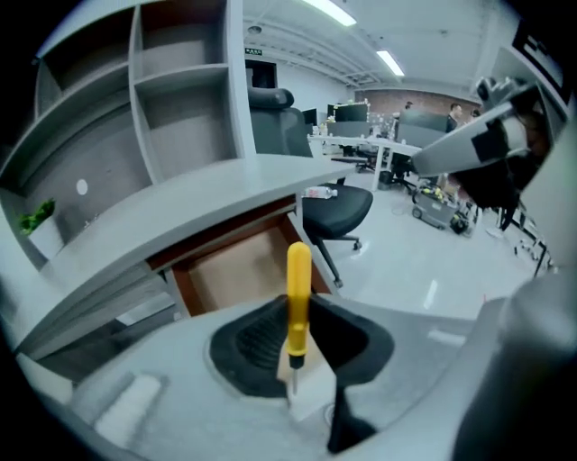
Input: Give me the depth of the spot at (394, 212). Round it.
Output: Approx. 54 in
Input: I'm wondering how far the spot at (182, 214) is from the spot at (251, 105). Round it.
Output: Approx. 33 in
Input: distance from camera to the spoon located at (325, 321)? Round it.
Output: Spoon not found
Input: distance from camera to the yellow-handled screwdriver? Round it.
Output: Approx. 4 in
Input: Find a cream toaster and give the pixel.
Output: Not found
Input: Point to the open wooden drawer, then give the depth in inches.
Output: (236, 267), 8 in
